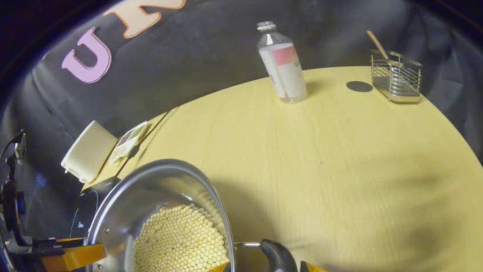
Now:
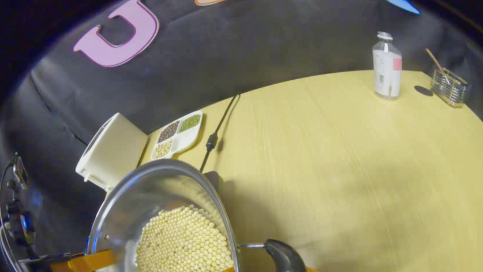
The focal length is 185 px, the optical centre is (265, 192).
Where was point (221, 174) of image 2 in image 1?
hidden
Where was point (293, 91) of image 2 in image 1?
[212, 102]
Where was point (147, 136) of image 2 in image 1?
[117, 139]
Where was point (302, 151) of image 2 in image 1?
hidden
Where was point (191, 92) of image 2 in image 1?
[143, 104]
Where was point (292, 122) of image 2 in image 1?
[187, 134]
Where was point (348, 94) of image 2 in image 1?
[251, 101]
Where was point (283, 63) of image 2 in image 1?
[209, 74]
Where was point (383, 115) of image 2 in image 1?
[266, 121]
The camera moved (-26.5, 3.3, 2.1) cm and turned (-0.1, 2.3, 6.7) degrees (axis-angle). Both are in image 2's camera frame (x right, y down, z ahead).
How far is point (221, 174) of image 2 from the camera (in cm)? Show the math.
Same point in image 1: hidden, so can't triangulate
Depth ≈ 34.4 cm
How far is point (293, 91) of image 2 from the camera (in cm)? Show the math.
Same point in image 1: (212, 102)
Lens distortion: too large to triangulate
Depth ≈ 40.4 cm
